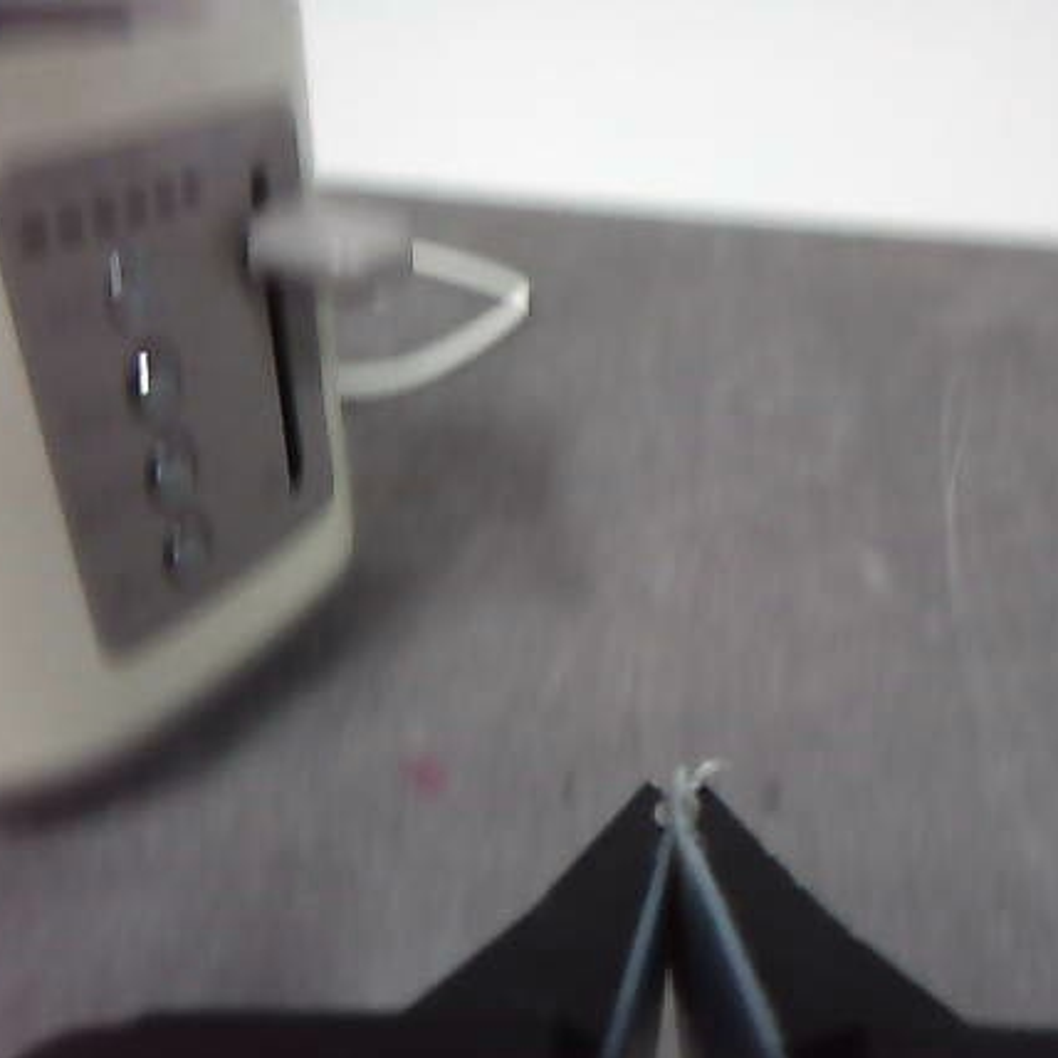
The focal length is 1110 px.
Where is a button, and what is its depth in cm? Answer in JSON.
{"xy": [156, 369], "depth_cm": 22.8}
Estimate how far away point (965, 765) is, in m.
0.31
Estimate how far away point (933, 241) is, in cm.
70.4
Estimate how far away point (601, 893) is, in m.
0.10
